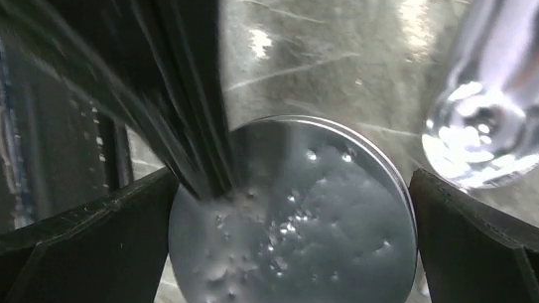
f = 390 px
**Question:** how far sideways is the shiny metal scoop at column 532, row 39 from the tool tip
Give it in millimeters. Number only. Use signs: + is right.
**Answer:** 94

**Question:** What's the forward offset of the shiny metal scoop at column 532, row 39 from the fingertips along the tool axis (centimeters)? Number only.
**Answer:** 4.5

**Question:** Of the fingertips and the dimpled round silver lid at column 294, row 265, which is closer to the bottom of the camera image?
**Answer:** the dimpled round silver lid at column 294, row 265

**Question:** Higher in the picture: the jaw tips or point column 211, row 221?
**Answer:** the jaw tips

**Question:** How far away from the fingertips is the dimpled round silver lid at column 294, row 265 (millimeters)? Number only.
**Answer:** 35

